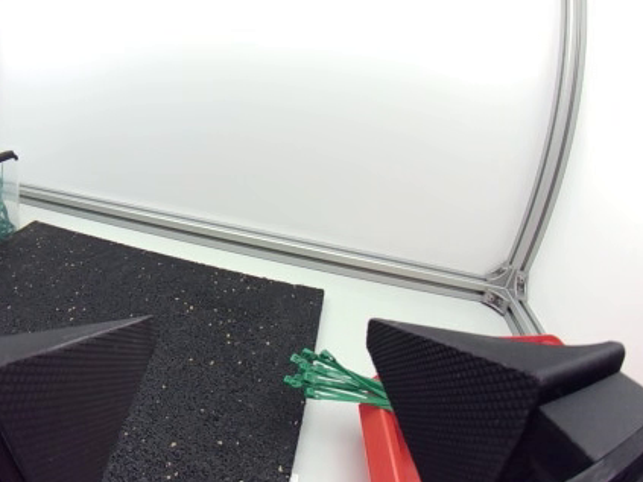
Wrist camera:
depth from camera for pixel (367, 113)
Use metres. 0.549
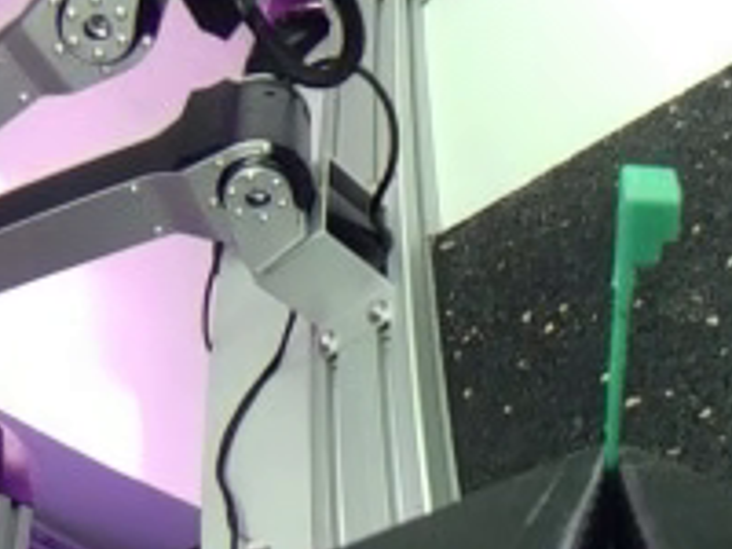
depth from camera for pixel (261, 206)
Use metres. 0.427
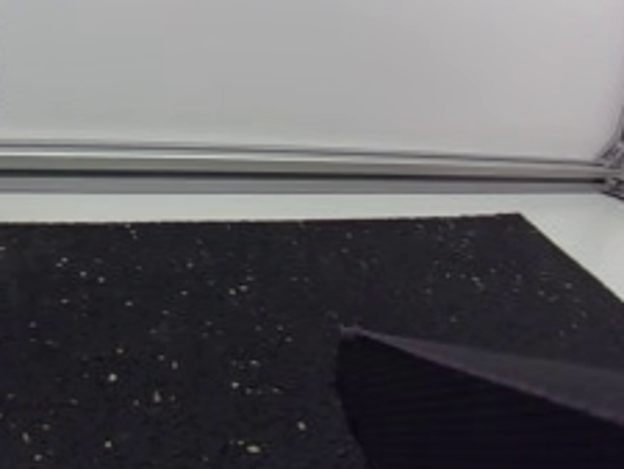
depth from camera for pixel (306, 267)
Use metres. 0.516
